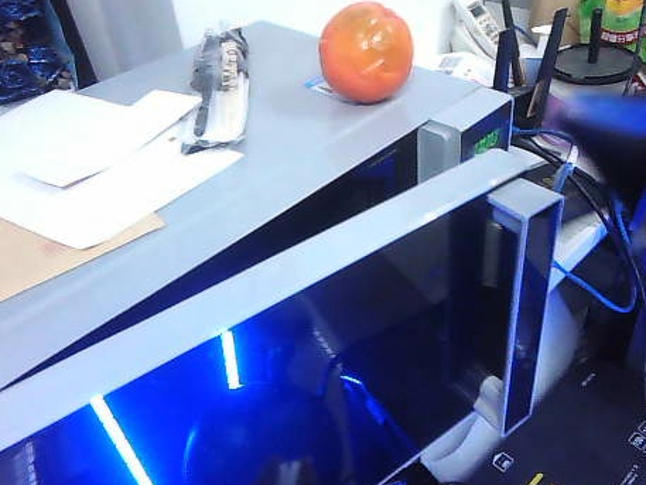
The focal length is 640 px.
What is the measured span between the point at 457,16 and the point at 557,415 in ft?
2.29

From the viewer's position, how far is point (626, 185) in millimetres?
377

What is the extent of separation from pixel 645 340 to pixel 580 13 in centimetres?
51.1

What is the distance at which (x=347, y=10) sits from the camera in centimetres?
48.6

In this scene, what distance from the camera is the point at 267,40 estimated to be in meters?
0.65

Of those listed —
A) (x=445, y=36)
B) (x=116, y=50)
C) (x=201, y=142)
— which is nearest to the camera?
(x=201, y=142)

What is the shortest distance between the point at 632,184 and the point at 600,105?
55mm

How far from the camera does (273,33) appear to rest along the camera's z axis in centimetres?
66.1

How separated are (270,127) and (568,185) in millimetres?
467

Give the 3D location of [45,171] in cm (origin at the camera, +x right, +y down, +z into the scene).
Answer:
(-19.7, -5.1, 46.7)

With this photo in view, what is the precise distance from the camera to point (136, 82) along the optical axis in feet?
1.91

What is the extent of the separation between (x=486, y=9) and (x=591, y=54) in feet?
0.79

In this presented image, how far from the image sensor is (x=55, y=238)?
40.6 centimetres

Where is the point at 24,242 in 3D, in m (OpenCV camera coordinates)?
(-0.183, 0.000, 0.406)

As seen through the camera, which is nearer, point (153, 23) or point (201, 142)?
point (201, 142)

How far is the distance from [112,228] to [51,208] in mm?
53

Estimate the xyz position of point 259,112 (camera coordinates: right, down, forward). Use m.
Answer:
(-0.052, -0.107, 0.524)

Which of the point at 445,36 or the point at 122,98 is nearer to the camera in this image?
the point at 122,98

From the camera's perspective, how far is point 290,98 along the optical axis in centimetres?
54.1

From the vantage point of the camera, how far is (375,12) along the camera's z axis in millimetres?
480

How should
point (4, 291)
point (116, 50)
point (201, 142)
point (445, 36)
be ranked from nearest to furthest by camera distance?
point (4, 291), point (201, 142), point (116, 50), point (445, 36)

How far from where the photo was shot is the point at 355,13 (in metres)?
0.48

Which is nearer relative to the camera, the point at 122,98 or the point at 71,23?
the point at 122,98
